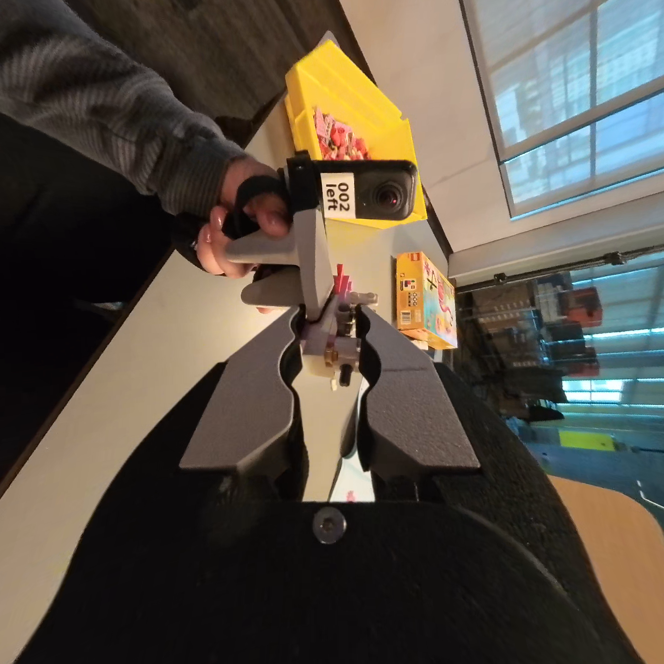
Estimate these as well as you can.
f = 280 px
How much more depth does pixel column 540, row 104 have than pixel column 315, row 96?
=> Roughly 1.9 meters
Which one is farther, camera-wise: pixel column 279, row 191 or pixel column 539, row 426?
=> Pixel column 539, row 426
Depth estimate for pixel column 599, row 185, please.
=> Roughly 2.8 meters
